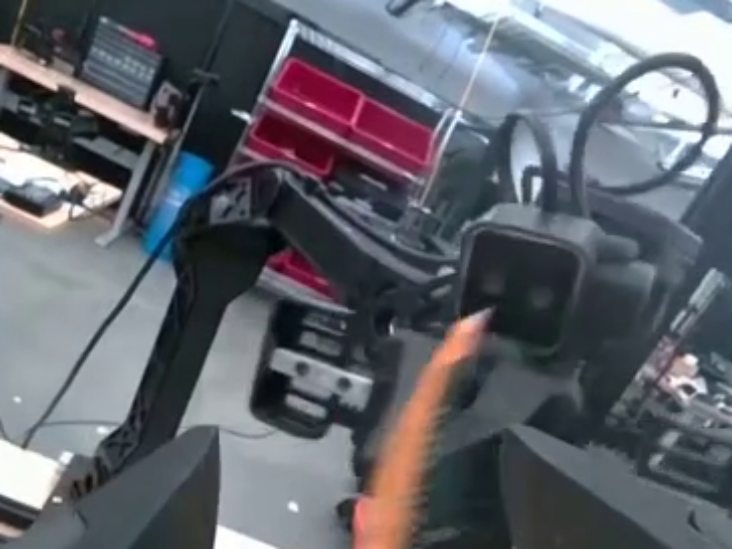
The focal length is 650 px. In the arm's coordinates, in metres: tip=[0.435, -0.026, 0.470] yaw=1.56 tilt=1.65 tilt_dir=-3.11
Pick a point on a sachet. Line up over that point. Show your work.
Sachet: at (405, 479)
Where the gripper would land: below the image
Error right in the image ≈ 0.030 m
Error up in the image ≈ 0.062 m
Image right, in the arm's axes = (cos(yaw), sin(yaw)) = (cos(1.56), sin(1.56)) = (0.011, 1.000)
Image up, in the arm's axes = (-sin(yaw), cos(yaw)) = (-1.000, 0.011)
Move = error right * image right + error up * image up = 0.030 * (0.011, 1.000) + 0.062 * (-1.000, 0.011) = (-0.062, 0.031) m
Target = tip + move = (0.435, -0.026) + (-0.062, 0.031) = (0.373, 0.005) m
Length of the move = sqrt((-0.062)^2 + 0.031^2) = 0.069 m
Lined up before the move (within 0.02 m)? 0.069 >= 0.02, so no
